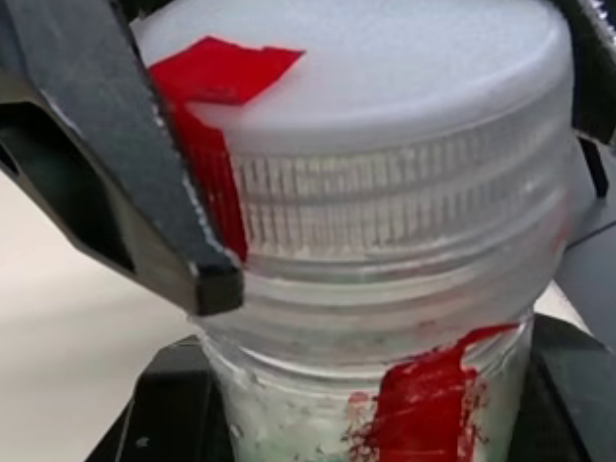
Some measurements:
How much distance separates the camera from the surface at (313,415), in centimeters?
6.6 centimeters
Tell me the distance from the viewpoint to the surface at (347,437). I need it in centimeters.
6.7 centimeters
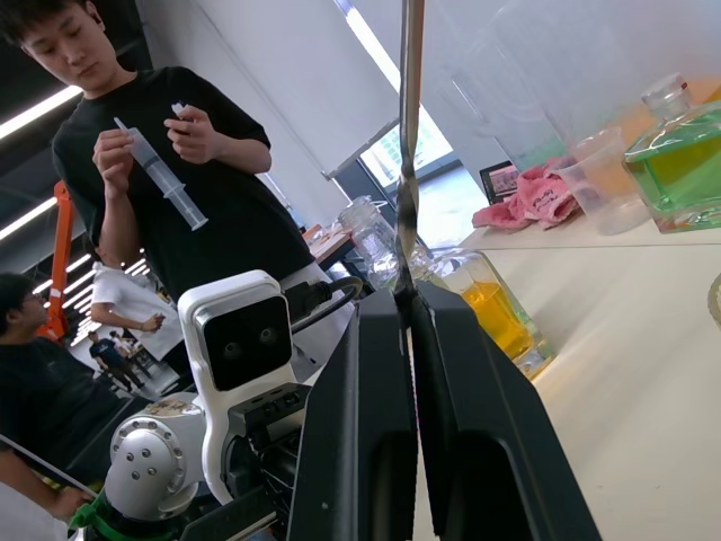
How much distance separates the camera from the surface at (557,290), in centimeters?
44.8 centimeters
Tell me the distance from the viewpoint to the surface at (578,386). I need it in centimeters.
31.9 centimeters
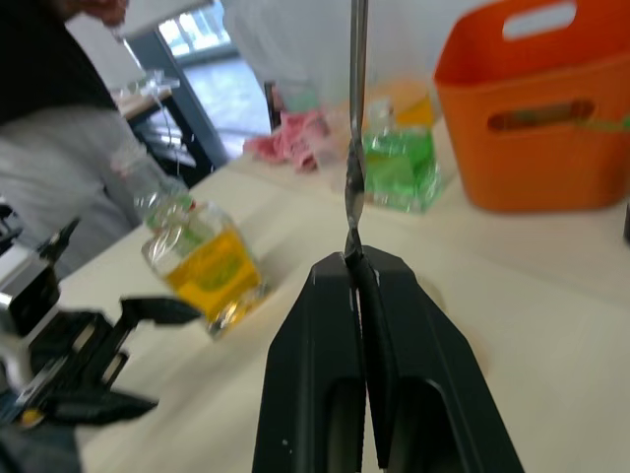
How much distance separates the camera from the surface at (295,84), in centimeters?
63.9 centimeters
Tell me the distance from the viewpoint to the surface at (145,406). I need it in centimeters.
24.8 centimeters
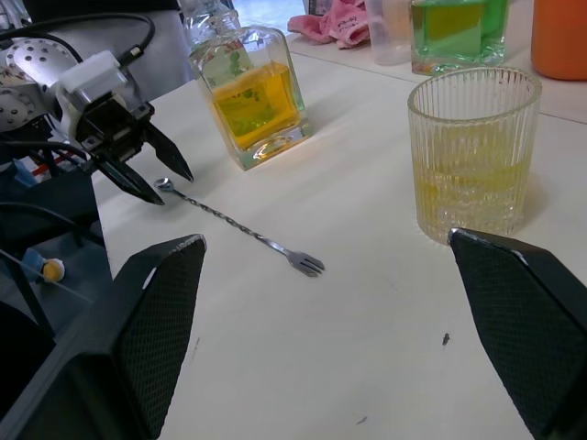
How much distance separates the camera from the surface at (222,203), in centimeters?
34.9 centimeters
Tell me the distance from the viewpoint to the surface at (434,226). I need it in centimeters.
24.2 centimeters
